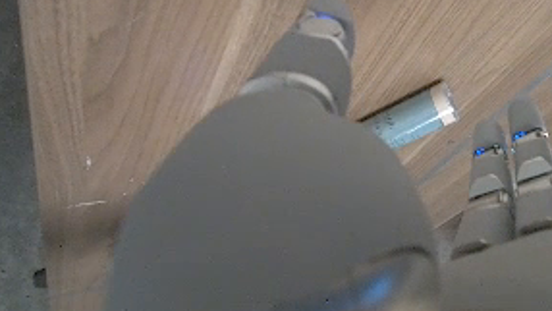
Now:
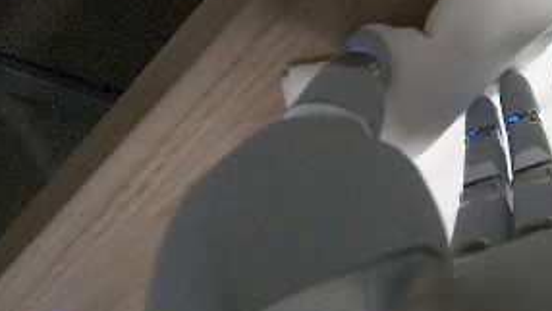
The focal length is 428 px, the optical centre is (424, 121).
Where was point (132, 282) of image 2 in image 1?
out of view
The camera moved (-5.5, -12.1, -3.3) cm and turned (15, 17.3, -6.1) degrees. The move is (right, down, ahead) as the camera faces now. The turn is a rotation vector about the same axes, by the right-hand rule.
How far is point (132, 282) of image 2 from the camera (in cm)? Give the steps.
Match in image 1: out of view, so can't triangulate
Depth ≈ 22.6 cm
